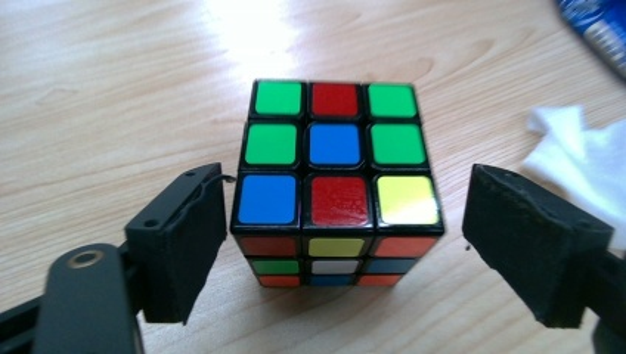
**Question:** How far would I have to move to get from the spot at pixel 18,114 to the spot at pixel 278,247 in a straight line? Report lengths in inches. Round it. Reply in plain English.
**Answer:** The straight-line distance between the spot at pixel 18,114 and the spot at pixel 278,247 is 7 in.

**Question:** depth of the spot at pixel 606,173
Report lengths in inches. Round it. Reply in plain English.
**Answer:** The spot at pixel 606,173 sits 5 in from the camera.

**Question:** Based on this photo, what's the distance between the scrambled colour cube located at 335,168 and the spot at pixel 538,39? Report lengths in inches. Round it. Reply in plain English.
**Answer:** The segment joining the scrambled colour cube located at 335,168 and the spot at pixel 538,39 has a length of 9 in.

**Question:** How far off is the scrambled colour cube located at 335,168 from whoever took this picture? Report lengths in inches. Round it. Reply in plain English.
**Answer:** The scrambled colour cube located at 335,168 has a depth from the camera of 3 in.

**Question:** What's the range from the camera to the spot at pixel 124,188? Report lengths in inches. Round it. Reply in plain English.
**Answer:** The camera's distance to the spot at pixel 124,188 comes out to 6 in.

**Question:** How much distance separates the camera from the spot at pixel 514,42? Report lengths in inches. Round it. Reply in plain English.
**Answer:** Relative to the camera, the spot at pixel 514,42 sits at a depth of 8 in.

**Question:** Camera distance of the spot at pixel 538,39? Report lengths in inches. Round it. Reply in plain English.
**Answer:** The spot at pixel 538,39 appears at a camera distance of 9 in.

